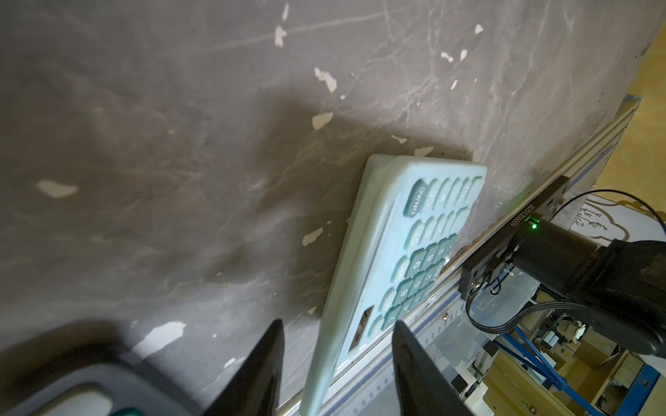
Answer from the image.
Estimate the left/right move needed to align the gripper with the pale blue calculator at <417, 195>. Right 3.7 cm
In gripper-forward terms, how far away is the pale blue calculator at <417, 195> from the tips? 3.3 cm
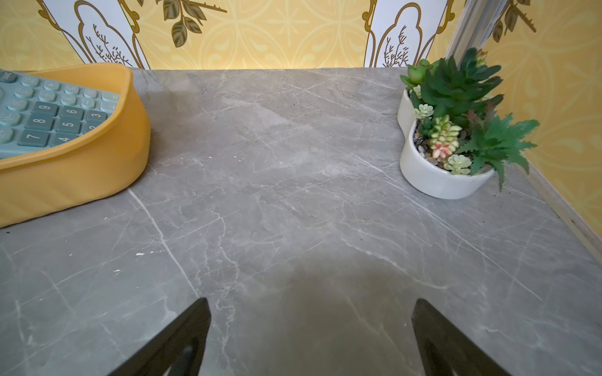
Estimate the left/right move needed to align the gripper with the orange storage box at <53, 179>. Left 20.9 cm
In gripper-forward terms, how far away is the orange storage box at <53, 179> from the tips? 9.5 cm
